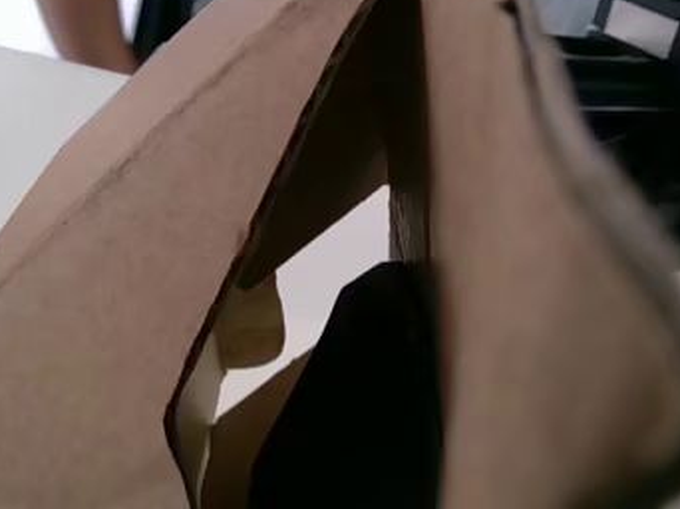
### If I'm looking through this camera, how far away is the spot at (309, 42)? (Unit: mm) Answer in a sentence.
As far as I can tell, the spot at (309, 42) is 62 mm from the camera.

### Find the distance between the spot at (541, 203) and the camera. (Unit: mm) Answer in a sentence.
The camera is separated from the spot at (541, 203) by 62 mm.

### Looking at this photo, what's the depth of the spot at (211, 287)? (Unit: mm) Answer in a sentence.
The spot at (211, 287) is at a depth of 61 mm.

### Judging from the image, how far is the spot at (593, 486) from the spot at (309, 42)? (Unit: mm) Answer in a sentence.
Measured point to point, the spot at (593, 486) and the spot at (309, 42) are 39 mm apart.

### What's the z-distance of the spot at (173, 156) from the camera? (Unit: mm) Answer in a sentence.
The spot at (173, 156) sits 61 mm from the camera.

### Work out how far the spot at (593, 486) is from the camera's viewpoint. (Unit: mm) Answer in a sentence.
The z-distance from the camera to the spot at (593, 486) is 56 mm.

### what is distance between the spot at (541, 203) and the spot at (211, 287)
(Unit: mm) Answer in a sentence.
The actual distance between the spot at (541, 203) and the spot at (211, 287) is close to 27 mm.

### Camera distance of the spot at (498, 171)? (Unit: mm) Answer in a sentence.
Measured from the camera, the spot at (498, 171) is 66 mm away.

